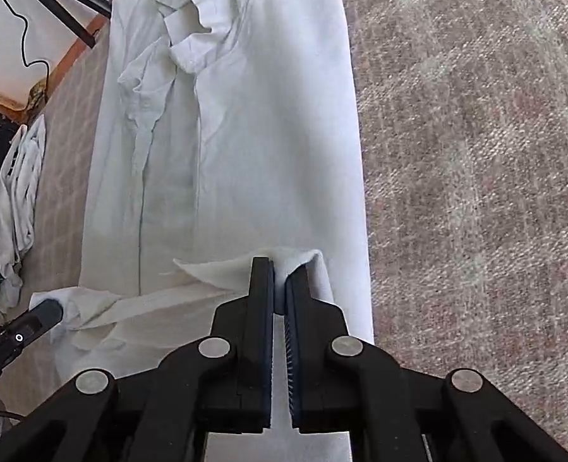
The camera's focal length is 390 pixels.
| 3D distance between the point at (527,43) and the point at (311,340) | 13 cm |
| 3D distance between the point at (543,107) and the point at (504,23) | 4 cm |
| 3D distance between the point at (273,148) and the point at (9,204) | 39 cm |
